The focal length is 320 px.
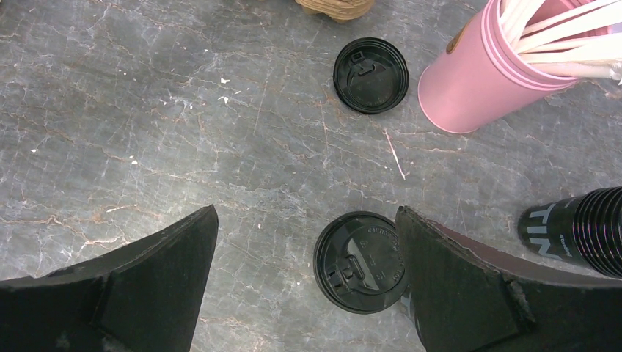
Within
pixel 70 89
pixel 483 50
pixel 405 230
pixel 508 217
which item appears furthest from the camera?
pixel 508 217

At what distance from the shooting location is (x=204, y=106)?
0.385 meters

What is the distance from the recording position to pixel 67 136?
1.191 feet

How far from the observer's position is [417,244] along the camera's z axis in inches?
4.74

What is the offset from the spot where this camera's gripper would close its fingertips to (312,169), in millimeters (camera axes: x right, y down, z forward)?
(5, -26, 237)

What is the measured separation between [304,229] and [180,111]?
20.5 centimetres

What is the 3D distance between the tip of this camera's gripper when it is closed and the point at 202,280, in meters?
0.053

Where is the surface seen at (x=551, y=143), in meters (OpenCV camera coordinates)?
(0.328, -0.046, 0.426)

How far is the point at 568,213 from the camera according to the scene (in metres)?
0.323

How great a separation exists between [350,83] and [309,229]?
0.184m

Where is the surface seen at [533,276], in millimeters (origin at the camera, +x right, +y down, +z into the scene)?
(48, 21, 68)

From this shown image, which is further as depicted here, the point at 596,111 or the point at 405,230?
the point at 596,111

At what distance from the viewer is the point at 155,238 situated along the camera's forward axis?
0.335ft

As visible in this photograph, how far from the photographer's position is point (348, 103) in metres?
0.382

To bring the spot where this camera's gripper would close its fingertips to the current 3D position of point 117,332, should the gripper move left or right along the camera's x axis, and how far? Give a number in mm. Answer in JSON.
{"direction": "left", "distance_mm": 42}

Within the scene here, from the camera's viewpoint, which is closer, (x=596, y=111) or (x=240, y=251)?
(x=240, y=251)

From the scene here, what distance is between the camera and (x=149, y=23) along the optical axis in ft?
1.292

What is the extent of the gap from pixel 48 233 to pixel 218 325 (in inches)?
8.37

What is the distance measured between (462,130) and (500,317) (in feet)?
1.243

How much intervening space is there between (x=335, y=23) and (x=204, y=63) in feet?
0.587

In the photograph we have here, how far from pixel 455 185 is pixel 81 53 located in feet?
1.602

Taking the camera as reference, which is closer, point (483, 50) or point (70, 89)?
point (483, 50)

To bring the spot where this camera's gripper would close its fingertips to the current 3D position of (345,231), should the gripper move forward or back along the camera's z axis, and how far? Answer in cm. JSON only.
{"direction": "forward", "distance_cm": 12.6}

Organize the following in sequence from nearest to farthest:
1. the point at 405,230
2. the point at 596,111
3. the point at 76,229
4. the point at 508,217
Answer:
the point at 405,230
the point at 76,229
the point at 508,217
the point at 596,111

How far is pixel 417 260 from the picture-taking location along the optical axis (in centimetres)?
12.1

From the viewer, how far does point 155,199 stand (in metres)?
0.362

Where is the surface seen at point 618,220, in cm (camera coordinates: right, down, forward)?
(26.8, 3.8, 27.3)
